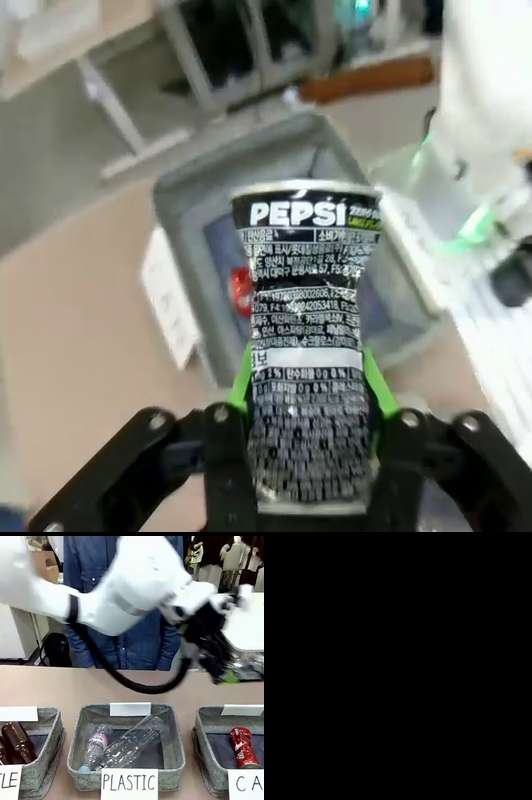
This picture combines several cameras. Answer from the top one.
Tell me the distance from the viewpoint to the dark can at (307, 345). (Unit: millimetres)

Approximately 127 mm

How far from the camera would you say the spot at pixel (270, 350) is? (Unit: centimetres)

Approximately 12.8 cm

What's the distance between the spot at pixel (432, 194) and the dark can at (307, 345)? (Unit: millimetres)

Approximately 500 mm

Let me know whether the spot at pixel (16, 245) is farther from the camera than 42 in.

Yes

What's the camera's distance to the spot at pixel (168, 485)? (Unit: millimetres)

Approximately 108 mm

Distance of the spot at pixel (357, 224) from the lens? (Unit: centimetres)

Approximately 13.2 cm

